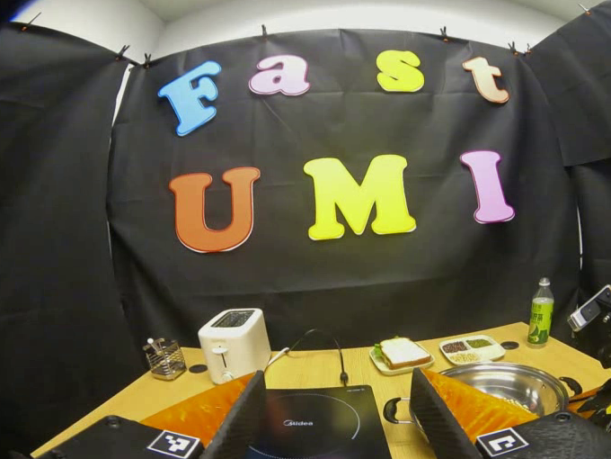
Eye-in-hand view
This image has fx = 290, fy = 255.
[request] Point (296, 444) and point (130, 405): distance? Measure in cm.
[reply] 38.5 centimeters.
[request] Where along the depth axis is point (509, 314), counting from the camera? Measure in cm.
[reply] 73.4 centimeters.
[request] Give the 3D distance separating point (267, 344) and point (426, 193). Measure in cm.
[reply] 70.2 centimeters.
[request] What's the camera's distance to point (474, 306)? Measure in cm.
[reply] 77.3 centimeters.
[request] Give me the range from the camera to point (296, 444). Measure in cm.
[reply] 29.8 centimeters.
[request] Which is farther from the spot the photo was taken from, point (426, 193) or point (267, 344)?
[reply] Point (426, 193).
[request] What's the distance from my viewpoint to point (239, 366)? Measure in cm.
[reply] 53.5 centimeters.
